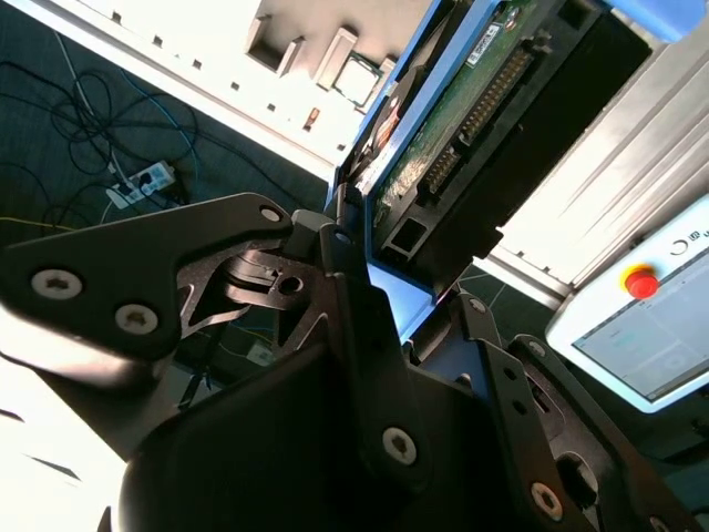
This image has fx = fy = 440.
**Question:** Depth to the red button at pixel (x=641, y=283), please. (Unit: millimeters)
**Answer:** Approximately 455 mm

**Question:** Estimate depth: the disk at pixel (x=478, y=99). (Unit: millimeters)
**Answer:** Approximately 113 mm

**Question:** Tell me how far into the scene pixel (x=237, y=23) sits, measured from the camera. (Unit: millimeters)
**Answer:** Approximately 395 mm

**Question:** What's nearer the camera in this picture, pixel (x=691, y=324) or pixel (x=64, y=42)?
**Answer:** Pixel (x=691, y=324)

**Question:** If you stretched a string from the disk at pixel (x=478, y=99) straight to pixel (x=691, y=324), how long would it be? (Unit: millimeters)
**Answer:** Approximately 541 mm

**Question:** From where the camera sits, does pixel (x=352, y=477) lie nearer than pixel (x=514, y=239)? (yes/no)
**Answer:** Yes

